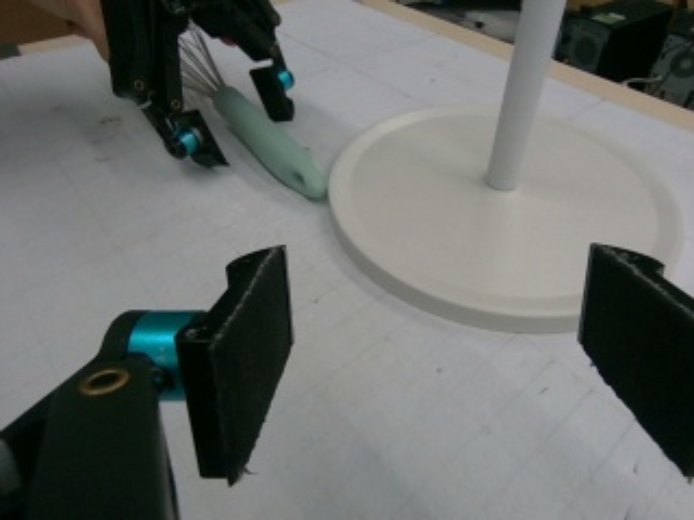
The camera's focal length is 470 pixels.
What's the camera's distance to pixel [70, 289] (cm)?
24.7 centimeters
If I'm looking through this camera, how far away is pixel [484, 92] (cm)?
40.0 centimeters
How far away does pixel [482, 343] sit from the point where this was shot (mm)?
212 millimeters
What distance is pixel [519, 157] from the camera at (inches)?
10.3 inches
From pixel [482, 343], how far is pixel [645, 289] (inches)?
5.5 inches
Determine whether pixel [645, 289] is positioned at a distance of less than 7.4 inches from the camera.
Yes
